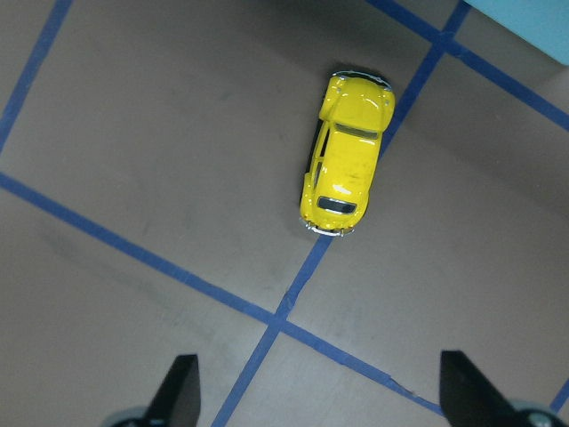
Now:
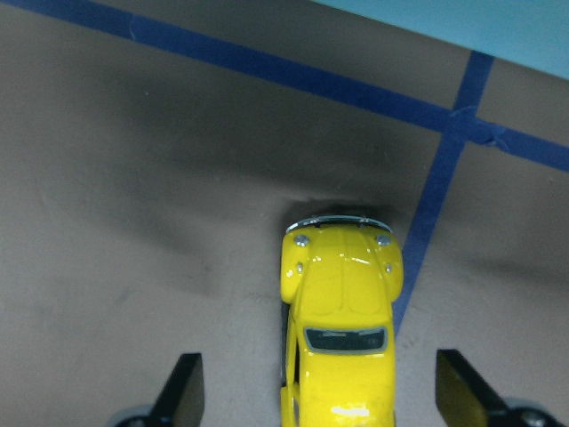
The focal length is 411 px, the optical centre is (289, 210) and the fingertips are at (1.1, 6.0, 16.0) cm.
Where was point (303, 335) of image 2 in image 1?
[333, 125]
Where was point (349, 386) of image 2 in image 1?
[353, 152]
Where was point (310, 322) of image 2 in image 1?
[338, 120]
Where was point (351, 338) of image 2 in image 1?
[359, 131]
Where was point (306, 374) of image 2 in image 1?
[331, 142]
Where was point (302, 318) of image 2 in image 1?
[334, 117]
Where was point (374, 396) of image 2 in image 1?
[365, 161]
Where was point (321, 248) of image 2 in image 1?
[351, 87]
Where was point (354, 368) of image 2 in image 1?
[358, 144]
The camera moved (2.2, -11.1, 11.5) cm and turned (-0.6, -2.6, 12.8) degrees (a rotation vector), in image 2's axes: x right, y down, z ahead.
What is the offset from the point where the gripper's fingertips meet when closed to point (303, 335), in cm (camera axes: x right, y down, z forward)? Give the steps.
Same point in image 1: (333, 125)
Lens distortion: small
Corrected for the turn = (333, 125) rotated by (0.6, 2.6, -12.8) degrees = (331, 110)
Disparity in y = 110 - 335 = -225 px
Pixels from centre = 110 - 210 = -100 px
Depth = (focal length · move down - pixels from centre · move ahead) / disparity = (411 · (-11.1) - (-100) · 11.5) / (-225) = (-4562.1 - (-1150)) / (-225) = -3412.1 / (-225) = 15.2 cm
Right of the camera = (x - centre x) · depth / focal length = (303 - 289) · 15.2 / 411 = 0.5 cm
Down from the camera = (y - centre y) · depth / focal length = (335 - 210) · 15.2 / 411 = 4.6 cm
Offset = (right, down, depth) - fingertips = (0.5, 4.6, 15.2) - (1.1, 6.0, 16.0) = (-0.6, -1.4, -0.8) cm
Between the fingers? maybe
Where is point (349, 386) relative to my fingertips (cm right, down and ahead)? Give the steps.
Same point in image 1: (353, 152)
Lens distortion: small
Corrected for the turn = (353, 152) rotated by (0.6, 2.6, -12.8) degrees = (357, 132)
Disparity in y = 132 - 386 = -254 px
Pixels from centre = 132 - 210 = -78 px
Depth = (focal length · move down - pixels from centre · move ahead) / disparity = (411 · (-11.1) - (-78) · 11.5) / (-254) = (-4562.1 - (-897)) / (-254) = -3665.1 / (-254) = 14.4 cm
Right of the camera = (x - centre x) · depth / focal length = (349 - 289) · 14.4 / 411 = 2.1 cm
Down from the camera = (y - centre y) · depth / focal length = (386 - 210) · 14.4 / 411 = 6.2 cm
Offset = (right, down, depth) - fingertips = (2.1, 6.2, 14.4) - (1.1, 6.0, 16.0) = (1.0, 0.2, -1.6) cm
Between the fingers? yes
